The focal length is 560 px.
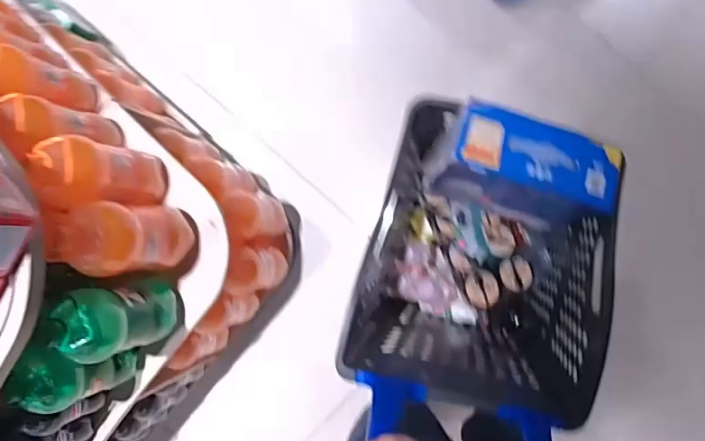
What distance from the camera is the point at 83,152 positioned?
665 mm

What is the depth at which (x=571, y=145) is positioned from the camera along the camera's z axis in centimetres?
80.5

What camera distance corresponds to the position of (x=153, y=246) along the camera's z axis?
75.6 centimetres

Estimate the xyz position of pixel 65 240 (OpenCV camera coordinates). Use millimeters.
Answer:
(-357, 20, 626)

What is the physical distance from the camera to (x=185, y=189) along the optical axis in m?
0.918

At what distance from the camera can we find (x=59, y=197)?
2.039 feet

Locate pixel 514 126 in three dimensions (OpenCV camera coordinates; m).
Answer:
(0.244, -0.144, 0.807)

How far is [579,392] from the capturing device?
756 mm

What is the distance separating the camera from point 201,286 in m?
0.902

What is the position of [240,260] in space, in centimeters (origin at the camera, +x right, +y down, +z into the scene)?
(-21.9, 7.7, 107.2)

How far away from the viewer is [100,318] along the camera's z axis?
2.204ft

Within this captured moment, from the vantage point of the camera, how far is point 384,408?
70.8 centimetres
